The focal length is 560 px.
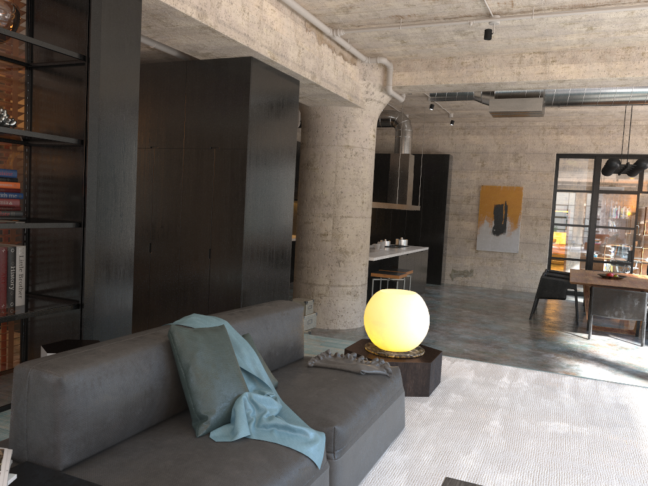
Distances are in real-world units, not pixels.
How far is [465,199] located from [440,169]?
3.06 ft

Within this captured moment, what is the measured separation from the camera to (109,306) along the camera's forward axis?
371cm

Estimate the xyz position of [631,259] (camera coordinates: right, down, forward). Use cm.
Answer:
(657, 36, 1198)

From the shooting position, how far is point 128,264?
3.84 meters

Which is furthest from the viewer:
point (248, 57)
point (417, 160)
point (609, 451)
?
point (417, 160)

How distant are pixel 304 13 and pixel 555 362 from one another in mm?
4796

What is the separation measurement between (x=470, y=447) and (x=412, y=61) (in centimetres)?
559

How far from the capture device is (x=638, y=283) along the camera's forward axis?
28.4 ft

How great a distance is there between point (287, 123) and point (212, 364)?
4.12m

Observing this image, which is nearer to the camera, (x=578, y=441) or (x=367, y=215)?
(x=578, y=441)

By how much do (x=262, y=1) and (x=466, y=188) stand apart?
903 cm

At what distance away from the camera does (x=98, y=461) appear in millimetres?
1821

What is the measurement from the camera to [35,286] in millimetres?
3797

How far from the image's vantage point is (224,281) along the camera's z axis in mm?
5373

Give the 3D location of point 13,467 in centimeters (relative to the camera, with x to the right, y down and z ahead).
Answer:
(-94, 68, 170)

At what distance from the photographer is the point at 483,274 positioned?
13.0 meters

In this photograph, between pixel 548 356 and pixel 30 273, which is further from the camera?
pixel 548 356

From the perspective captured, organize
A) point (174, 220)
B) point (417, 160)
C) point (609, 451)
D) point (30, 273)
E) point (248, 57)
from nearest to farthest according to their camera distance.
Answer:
point (609, 451), point (30, 273), point (248, 57), point (174, 220), point (417, 160)

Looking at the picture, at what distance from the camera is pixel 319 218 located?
7.66 m

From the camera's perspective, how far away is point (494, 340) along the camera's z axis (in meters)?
7.55

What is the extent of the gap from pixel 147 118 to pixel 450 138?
8993mm

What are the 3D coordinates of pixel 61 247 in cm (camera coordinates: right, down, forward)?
(-172, 3, 368)

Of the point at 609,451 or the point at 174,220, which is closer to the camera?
the point at 609,451
